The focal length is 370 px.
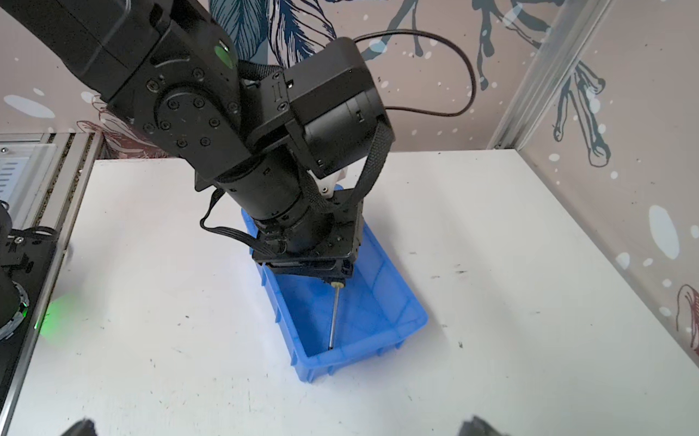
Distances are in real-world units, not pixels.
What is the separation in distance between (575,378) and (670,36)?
16.33 inches

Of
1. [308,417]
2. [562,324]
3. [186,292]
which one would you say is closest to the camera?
[308,417]

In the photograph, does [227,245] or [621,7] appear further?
[621,7]

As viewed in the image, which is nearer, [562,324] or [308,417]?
[308,417]

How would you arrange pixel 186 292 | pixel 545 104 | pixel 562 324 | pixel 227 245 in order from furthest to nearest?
pixel 545 104 > pixel 562 324 > pixel 227 245 > pixel 186 292

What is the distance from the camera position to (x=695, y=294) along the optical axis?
1.709ft

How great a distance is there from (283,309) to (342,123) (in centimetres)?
18.7

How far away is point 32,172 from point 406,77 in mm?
590

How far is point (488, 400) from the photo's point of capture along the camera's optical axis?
390 millimetres

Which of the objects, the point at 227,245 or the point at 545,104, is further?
the point at 545,104

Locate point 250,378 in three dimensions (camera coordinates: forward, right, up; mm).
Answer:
(344, -99, -148)

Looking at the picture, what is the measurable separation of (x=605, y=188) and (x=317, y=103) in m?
0.549

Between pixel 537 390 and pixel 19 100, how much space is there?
2.501 ft

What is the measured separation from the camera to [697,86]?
1.704 ft

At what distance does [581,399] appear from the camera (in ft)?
1.362

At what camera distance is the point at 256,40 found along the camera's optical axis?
0.524 metres

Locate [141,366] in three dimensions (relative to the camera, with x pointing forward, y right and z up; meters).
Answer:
(0.324, -0.204, -0.137)

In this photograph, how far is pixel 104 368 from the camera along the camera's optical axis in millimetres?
315

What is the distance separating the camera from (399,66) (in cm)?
61.5

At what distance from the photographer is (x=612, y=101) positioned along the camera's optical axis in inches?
23.83

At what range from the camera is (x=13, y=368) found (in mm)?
292

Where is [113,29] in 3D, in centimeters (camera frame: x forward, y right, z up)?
(15.4, -10.9, 8.2)

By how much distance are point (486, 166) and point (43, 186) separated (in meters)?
0.685
